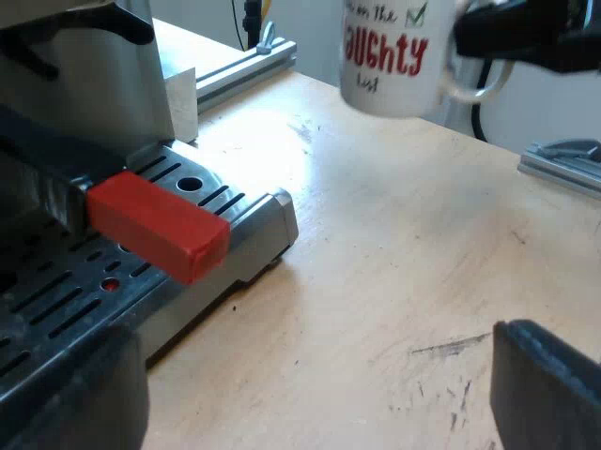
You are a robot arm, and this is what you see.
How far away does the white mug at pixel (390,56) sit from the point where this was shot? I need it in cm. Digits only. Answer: 37.6
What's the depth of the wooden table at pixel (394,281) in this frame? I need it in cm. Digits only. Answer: 45.6
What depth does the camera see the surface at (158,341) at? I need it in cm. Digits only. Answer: 35.1
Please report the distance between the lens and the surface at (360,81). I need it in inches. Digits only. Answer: 15.7
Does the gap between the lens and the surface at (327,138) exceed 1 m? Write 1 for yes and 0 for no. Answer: 0
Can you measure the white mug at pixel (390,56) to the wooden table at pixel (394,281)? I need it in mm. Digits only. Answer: 174
